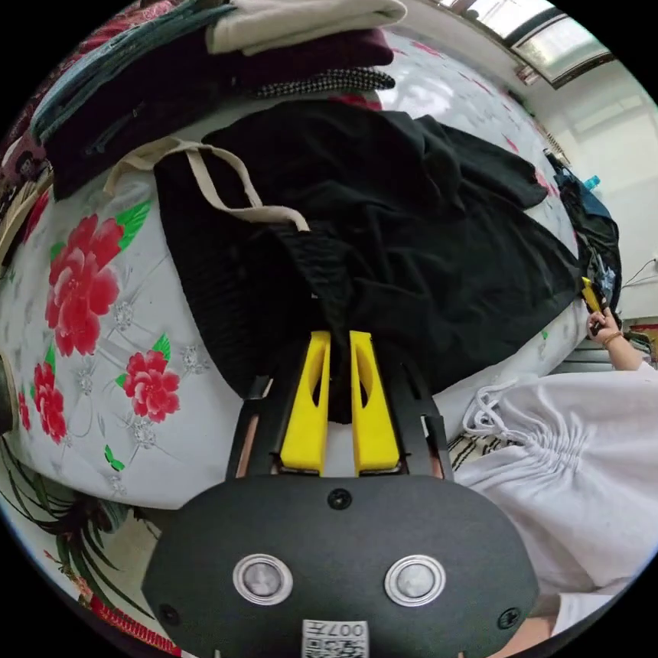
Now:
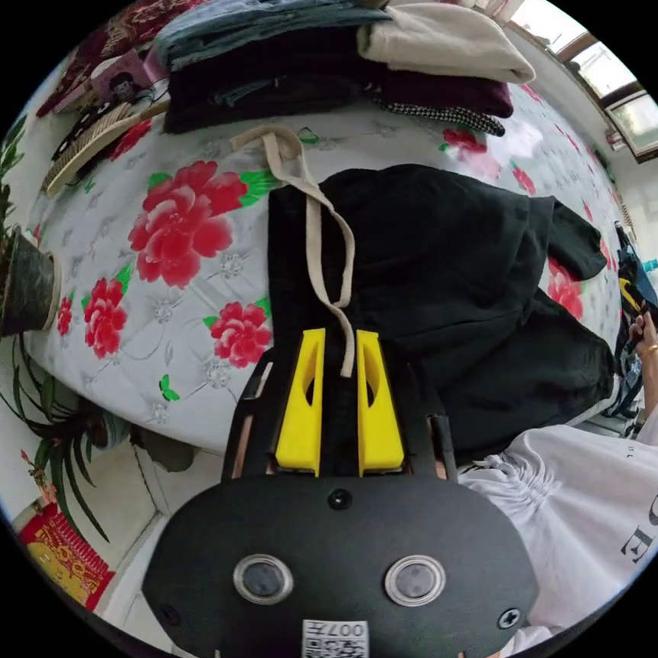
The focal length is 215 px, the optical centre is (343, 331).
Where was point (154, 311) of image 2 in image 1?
[79, 384]
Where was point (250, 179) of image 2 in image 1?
[125, 219]
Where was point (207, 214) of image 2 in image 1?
[95, 270]
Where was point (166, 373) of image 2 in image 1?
[106, 444]
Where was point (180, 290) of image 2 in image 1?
[91, 356]
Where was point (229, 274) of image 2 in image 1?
[123, 325]
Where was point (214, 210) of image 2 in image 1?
[100, 264]
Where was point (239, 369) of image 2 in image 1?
[160, 423]
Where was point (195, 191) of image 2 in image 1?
[83, 251]
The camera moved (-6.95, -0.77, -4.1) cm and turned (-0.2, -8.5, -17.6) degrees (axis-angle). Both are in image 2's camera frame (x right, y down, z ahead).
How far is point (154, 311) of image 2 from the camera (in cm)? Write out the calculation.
In image 1: (79, 384)
Lens distortion: too large to triangulate
Depth by eye ≈ 22.9 cm
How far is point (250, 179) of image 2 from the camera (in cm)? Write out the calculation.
In image 1: (125, 219)
Lens distortion: too large to triangulate
Depth by eye ≈ 24.4 cm
